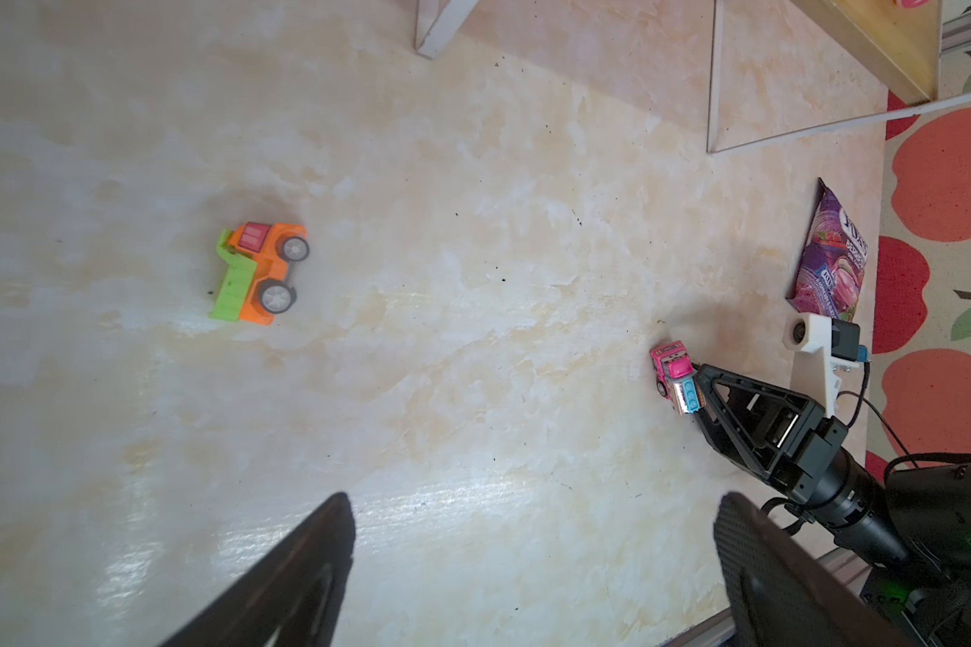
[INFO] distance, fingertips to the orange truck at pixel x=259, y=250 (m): 0.165
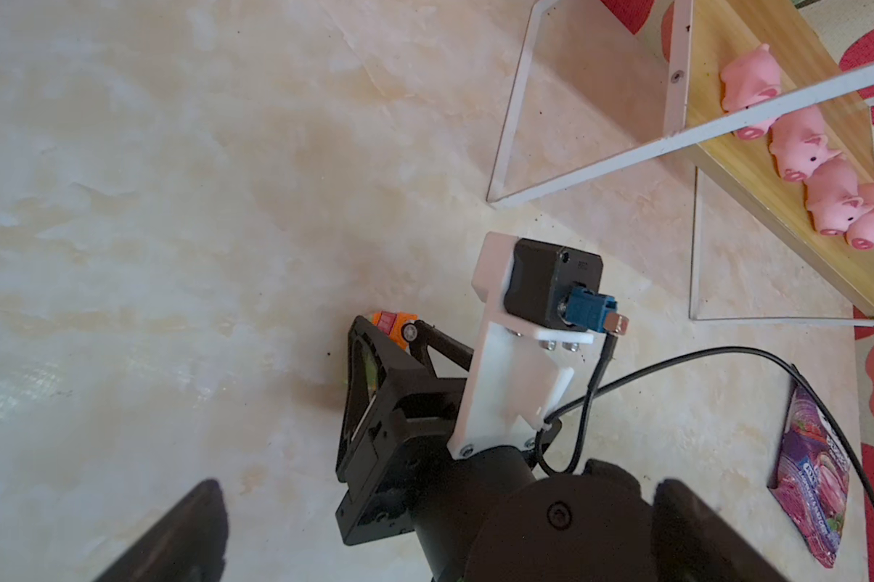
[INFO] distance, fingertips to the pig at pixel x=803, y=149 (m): 0.320
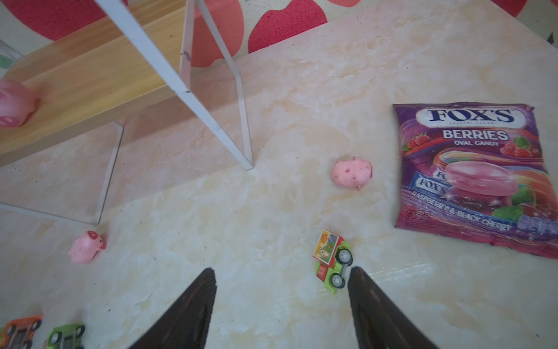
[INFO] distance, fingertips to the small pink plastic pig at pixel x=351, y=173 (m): 0.161
